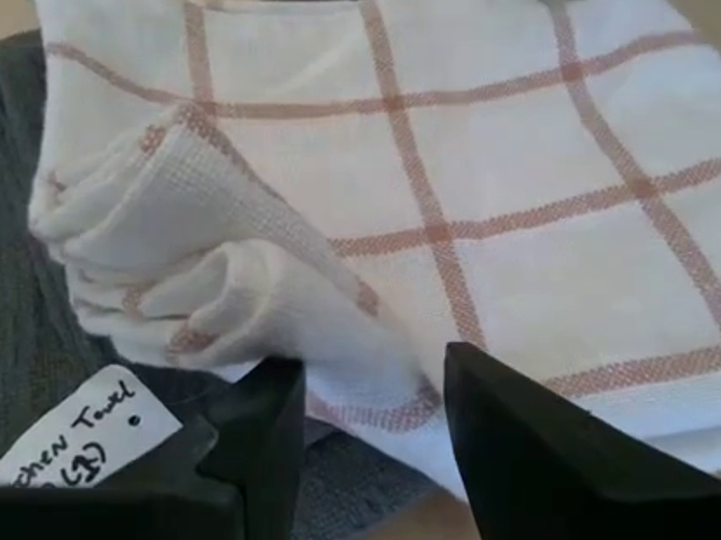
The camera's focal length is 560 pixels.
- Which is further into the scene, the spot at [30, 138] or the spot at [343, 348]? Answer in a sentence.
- The spot at [30, 138] is deeper.
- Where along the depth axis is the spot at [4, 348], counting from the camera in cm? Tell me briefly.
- 16.8 cm from the camera.
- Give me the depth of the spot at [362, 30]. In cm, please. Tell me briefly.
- Roughly 21.1 cm.
